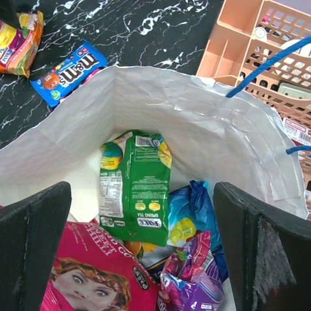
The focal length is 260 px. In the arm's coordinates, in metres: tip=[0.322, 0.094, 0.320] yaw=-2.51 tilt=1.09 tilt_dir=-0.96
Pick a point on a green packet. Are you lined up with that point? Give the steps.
Green packet: at (135, 188)
Going straight down, the gripper lands at: (138, 202)
Gap right in the image ~ -0.005 m
Gap up in the image ~ 0.021 m
Image right, in the arm's axes = (cos(yaw), sin(yaw)) = (cos(-2.51), sin(-2.51)) = (-0.807, -0.590)
Image up, in the arm's axes = (-sin(yaw), cos(yaw)) = (0.590, -0.807)
Move = gap right * image right + gap up * image up = -0.005 * (-0.807, -0.590) + 0.021 * (0.590, -0.807) = (0.016, -0.014) m
New position = tip + move = (0.322, 0.094) + (0.016, -0.014) = (0.338, 0.080) m
Length of the move = sqrt(0.016**2 + (-0.014)**2) = 0.021 m
Lined up (within 0.02 m)? 0.021 >= 0.02, so no
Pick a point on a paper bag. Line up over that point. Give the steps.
Paper bag: at (163, 104)
Going straight down, the gripper lands at: (138, 202)
Gap right in the image ~ 0.022 m
Gap up in the image ~ 0.087 m
Image right, in the arm's axes = (cos(yaw), sin(yaw)) = (cos(-2.51), sin(-2.51)) = (-0.807, -0.590)
Image up, in the arm's axes = (-sin(yaw), cos(yaw)) = (0.590, -0.807)
Move = gap right * image right + gap up * image up = 0.022 * (-0.807, -0.590) + 0.087 * (0.590, -0.807) = (0.034, -0.083) m
New position = tip + move = (0.322, 0.094) + (0.034, -0.083) = (0.356, 0.011) m
Length of the move = sqrt(0.034**2 + (-0.083)**2) = 0.090 m
Lined up to begin with (within 0.02 m)? 0.090 >= 0.02, so no
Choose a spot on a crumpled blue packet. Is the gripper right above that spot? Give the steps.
Crumpled blue packet: at (191, 210)
Going straight down, the gripper lands at: (138, 202)
Gap right in the image ~ 0.076 m
Gap up in the image ~ -0.012 m
Image right, in the arm's axes = (cos(yaw), sin(yaw)) = (cos(-2.51), sin(-2.51)) = (-0.807, -0.590)
Image up, in the arm's axes = (-sin(yaw), cos(yaw)) = (0.590, -0.807)
Move = gap right * image right + gap up * image up = 0.076 * (-0.807, -0.590) + (-0.012) * (0.590, -0.807) = (-0.068, -0.035) m
New position = tip + move = (0.322, 0.094) + (-0.068, -0.035) = (0.254, 0.059) m
Length of the move = sqrt((-0.068)**2 + (-0.035)**2) = 0.076 m
Lined up (within 0.02 m)? 0.076 >= 0.02, so no
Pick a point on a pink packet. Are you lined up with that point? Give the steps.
Pink packet: at (98, 273)
Going straight down, the gripper lands at: (138, 202)
Gap right in the image ~ -0.043 m
Gap up in the image ~ -0.079 m
Image right, in the arm's axes = (cos(yaw), sin(yaw)) = (cos(-2.51), sin(-2.51)) = (-0.807, -0.590)
Image up, in the arm's axes = (-sin(yaw), cos(yaw)) = (0.590, -0.807)
Move = gap right * image right + gap up * image up = -0.043 * (-0.807, -0.590) + (-0.079) * (0.590, -0.807) = (-0.012, 0.089) m
New position = tip + move = (0.322, 0.094) + (-0.012, 0.089) = (0.310, 0.183) m
Length of the move = sqrt((-0.012)**2 + 0.089**2) = 0.090 m
Lined up (within 0.02 m)? 0.090 >= 0.02, so no
